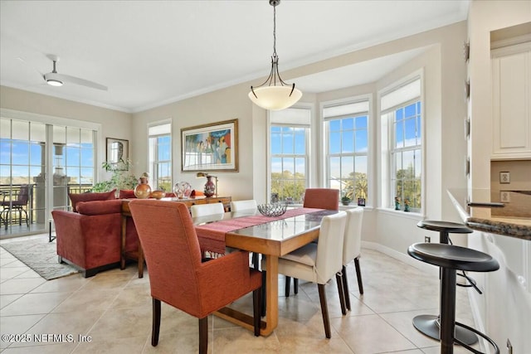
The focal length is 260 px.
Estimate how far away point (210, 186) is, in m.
4.289
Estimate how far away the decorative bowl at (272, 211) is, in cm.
258.4
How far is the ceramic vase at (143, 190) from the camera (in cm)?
328.5
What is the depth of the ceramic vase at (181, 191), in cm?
383.8
